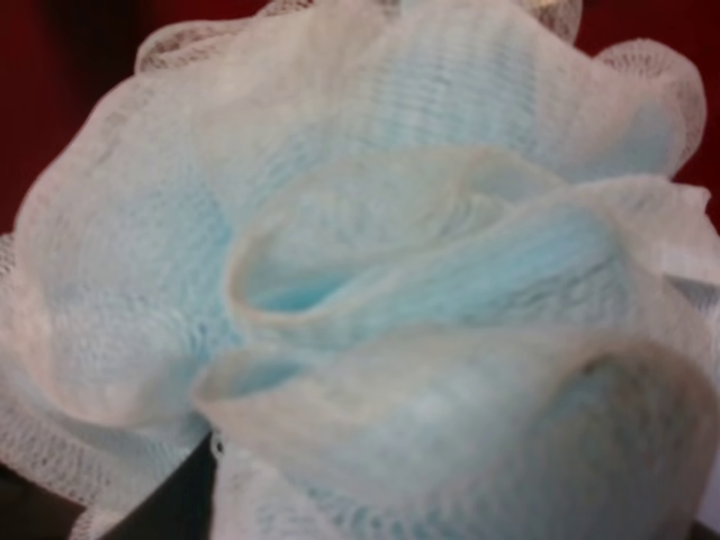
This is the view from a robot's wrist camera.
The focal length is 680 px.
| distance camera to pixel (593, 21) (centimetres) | 25.8 |
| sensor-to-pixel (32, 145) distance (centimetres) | 31.0 |
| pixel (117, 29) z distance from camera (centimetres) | 29.3 |
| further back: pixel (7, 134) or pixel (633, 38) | pixel (7, 134) |
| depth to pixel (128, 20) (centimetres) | 29.1 |
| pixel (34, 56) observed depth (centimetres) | 30.1 |
